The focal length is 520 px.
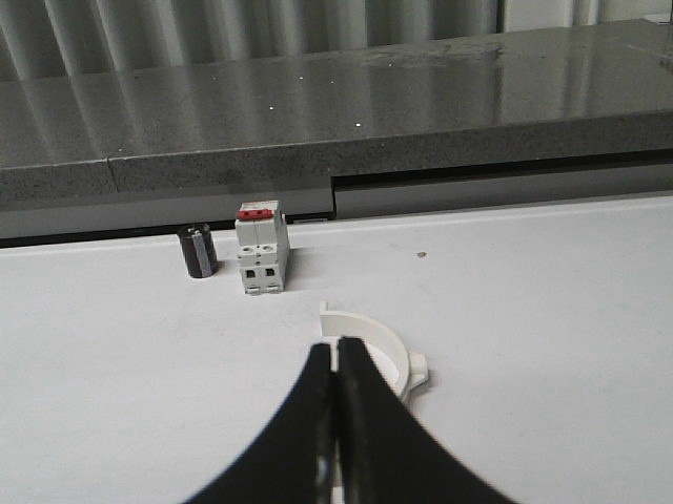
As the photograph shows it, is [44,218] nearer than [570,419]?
No

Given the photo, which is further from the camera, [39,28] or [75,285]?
[39,28]

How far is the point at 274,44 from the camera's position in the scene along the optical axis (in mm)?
1100

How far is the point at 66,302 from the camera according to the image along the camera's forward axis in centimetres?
48.4

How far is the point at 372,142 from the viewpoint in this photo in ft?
1.76

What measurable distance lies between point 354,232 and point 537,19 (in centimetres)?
77.7

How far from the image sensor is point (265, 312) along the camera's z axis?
0.44m

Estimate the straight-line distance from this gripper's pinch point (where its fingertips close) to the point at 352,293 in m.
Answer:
0.34

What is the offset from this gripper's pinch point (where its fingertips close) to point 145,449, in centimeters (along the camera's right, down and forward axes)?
(-12.0, 10.0, 21.0)

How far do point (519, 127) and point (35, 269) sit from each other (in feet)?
1.71

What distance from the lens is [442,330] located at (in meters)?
0.40

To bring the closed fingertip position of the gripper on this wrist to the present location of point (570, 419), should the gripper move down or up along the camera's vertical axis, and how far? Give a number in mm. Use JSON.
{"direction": "down", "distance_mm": 76}

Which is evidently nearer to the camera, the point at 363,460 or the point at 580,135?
the point at 363,460

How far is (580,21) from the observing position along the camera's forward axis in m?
1.06

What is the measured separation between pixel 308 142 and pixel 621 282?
318 millimetres

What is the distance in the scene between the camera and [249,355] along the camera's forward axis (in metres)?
0.40

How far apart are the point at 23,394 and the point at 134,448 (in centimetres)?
11.6

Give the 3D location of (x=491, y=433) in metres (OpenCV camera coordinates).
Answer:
(0.095, 0.116, 0.311)

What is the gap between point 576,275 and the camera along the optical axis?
444 millimetres

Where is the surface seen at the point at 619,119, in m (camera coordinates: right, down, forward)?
(0.285, -0.120, 0.518)

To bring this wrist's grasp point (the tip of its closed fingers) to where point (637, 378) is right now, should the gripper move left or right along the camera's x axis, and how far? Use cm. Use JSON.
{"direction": "right", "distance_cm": 19.4}

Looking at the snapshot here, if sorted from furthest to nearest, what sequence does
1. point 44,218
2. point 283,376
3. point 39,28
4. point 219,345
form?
point 39,28 > point 44,218 > point 219,345 > point 283,376

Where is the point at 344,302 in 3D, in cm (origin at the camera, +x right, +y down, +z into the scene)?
(1.0, 5.4, 44.3)

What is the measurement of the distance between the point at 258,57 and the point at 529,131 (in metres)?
0.73

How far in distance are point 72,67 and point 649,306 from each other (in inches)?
44.79

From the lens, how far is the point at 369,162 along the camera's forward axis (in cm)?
54.7

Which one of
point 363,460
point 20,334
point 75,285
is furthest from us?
point 75,285
